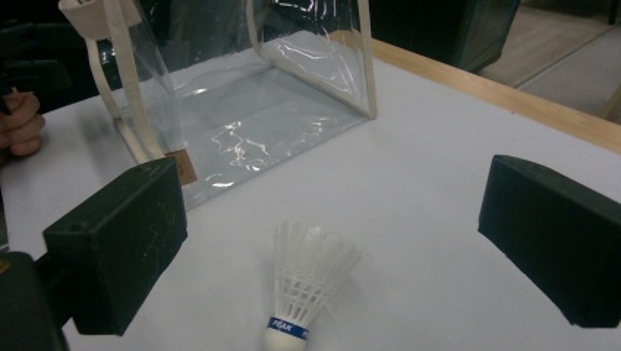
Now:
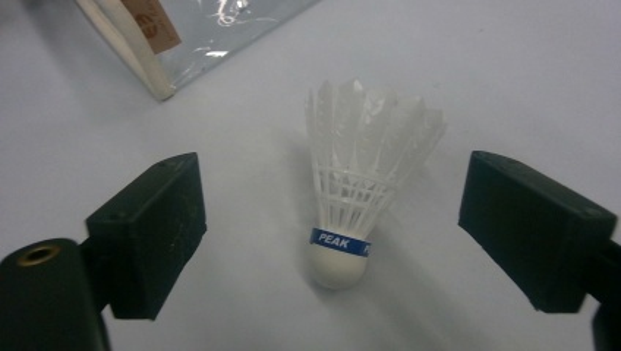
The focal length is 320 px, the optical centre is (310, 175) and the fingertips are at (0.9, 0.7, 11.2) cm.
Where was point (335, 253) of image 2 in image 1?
[282, 335]
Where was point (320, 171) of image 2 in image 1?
[279, 277]
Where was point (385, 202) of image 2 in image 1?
[319, 300]
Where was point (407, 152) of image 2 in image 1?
[332, 268]
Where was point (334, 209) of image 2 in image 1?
[286, 304]
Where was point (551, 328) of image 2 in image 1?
out of view
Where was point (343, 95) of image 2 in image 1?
[295, 229]
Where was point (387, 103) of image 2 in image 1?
[320, 236]
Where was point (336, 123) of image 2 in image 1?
[289, 246]
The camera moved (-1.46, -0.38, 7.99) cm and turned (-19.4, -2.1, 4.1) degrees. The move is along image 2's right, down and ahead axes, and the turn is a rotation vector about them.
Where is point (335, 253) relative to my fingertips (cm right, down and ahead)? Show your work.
Same point in image 1: (282, 335)
Lens distortion: small
Corrected for the turn = (282, 335) rotated by (19.4, 2.1, -4.1) degrees = (303, 216)
Disparity in y = 216 − 253 = -37 px
Pixels from centre = 216 − 175 = 41 px
Depth = (focal length × move down − pixels from centre × move ahead) ÷ disparity = (320 × (-0.38) − 41 × 7.99) ÷ (-37) = (-121.6 − 327.59) ÷ (-37) = -449.19 ÷ (-37) = 12.1 cm
Right of the camera = (x − centre x) × depth ÷ focal length = (335 − 310) × 12.1 ÷ 320 = 0.9 cm
Down from the camera = (y − centre y) × depth ÷ focal length = (253 − 175) × 12.1 ÷ 320 = 2.9 cm
From the fingertips = (right, down, depth) − fingertips = (0.9, 2.9, 12.1) − (0.9, 0.7, 11.2) = (0.0, 2.2, 0.9) cm
Between the fingers? no
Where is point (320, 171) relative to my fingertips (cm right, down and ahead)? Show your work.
Same point in image 1: (279, 277)
Lens distortion: small
Corrected for the turn = (279, 277) rotated by (19.4, 2.1, -4.1) degrees = (295, 167)
Disparity in x = 295 − 320 = -25 px
Pixels from centre = 295 − 310 = -15 px
Depth = (focal length × move right − pixels from centre × move ahead) ÷ disparity = (320 × (-1.46) − (-15) × 7.99) ÷ (-25) = (-467.2 − (-119.85)) ÷ (-25) = -347.35 ÷ (-25) = 13.9 cm
Right of the camera = (x − centre x) × depth ÷ focal length = (320 − 310) × 13.9 ÷ 320 = 0.4 cm
Down from the camera = (y − centre y) × depth ÷ focal length = (171 − 175) × 13.9 ÷ 320 = -0.2 cm
From the fingertips = (right, down, depth) − fingertips = (0.4, -0.2, 13.9) − (0.9, 0.7, 11.2) = (-0.5, -0.9, 2.7) cm
Between the fingers? no
